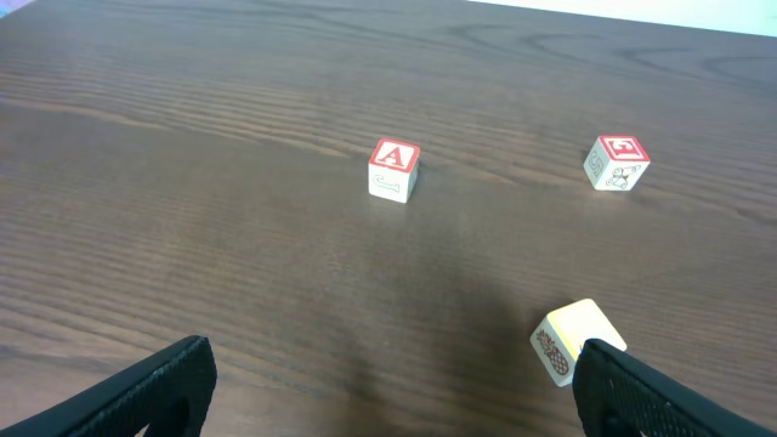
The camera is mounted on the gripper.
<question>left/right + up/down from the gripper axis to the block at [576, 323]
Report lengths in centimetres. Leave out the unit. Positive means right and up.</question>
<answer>[9.5, -6.3]</answer>
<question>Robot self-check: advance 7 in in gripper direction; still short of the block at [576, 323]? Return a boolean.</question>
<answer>False</answer>
